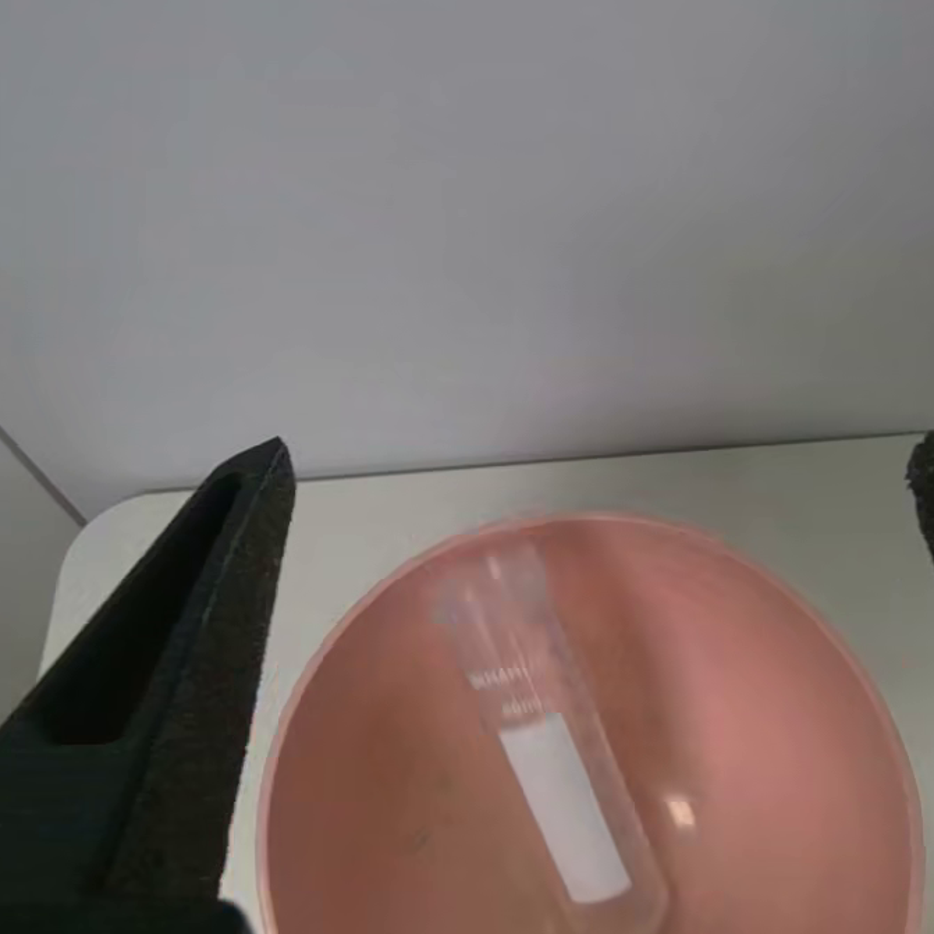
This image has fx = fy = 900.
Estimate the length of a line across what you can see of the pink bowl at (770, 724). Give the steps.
True span ≈ 14.5 cm
Opposite edges: (275, 748), (899, 742)
Span in the image = √((899 − 275)² + (748 − 742)²) = 624 px
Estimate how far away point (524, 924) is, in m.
0.254
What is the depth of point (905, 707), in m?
0.291
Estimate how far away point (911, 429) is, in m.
0.338
